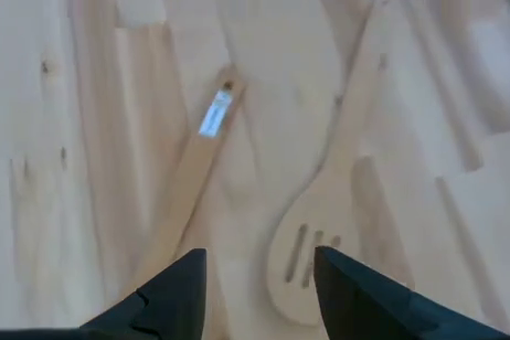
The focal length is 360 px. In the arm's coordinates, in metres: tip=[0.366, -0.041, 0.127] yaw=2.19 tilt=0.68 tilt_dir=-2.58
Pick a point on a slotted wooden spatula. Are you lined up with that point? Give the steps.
Slotted wooden spatula: at (316, 224)
Where the gripper would land, going straight down: (239, 296)
Gap right in the picture ≈ 0.056 m
Gap up in the picture ≈ 0.050 m
Picture right, in the arm's axes = (cos(yaw), sin(yaw)) = (cos(2.19), sin(2.19)) = (-0.580, 0.814)
Picture up, in the arm's axes = (-sin(yaw), cos(yaw)) = (-0.814, -0.580)
Move = gap right × picture right + gap up × picture up = 0.056 × (-0.580, 0.814) + 0.050 × (-0.814, -0.580) = (-0.073, 0.017) m
New position = tip + move = (0.366, -0.041) + (-0.073, 0.017) = (0.293, -0.024) m
Distance to move = √((-0.073)² + 0.017²) = 0.075 m
Lined up (within 0.02 m)? 0.075 ≥ 0.02, so no
